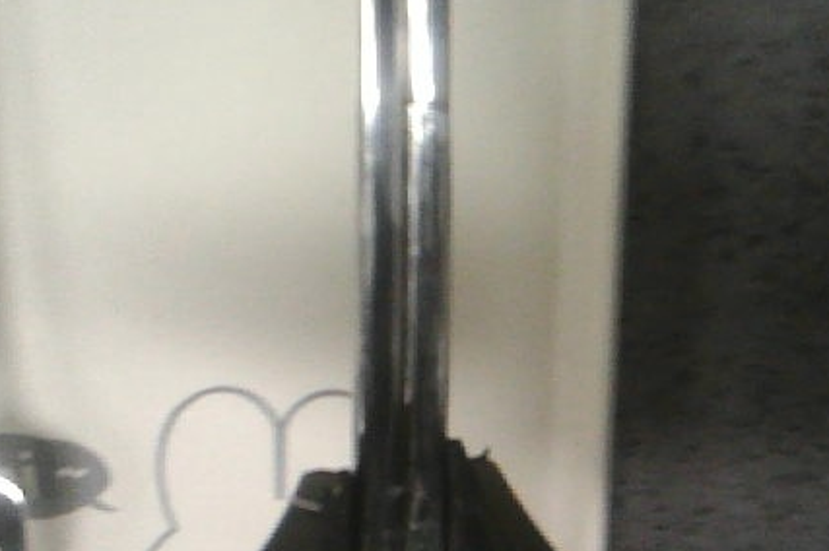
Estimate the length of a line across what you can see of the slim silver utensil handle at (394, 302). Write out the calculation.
Actual span ~ 1.0 cm
Edges: (361, 302), (444, 303)
Span in the image = sqrt((444 - 361)**2 + (303 - 302)**2) = 83 px
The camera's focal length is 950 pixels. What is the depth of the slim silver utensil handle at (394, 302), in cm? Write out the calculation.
Distance from the camera = focal length * actual span / span in the image = 950 * 1.0 / 83 = 11.4 cm
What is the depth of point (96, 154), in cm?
18.2
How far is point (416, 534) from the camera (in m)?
0.116
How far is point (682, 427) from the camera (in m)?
0.190
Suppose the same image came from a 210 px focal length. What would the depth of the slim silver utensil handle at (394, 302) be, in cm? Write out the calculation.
Distance from the camera = focal length * actual span / span in the image = 210 * 1.0 / 83 = 2.5 cm
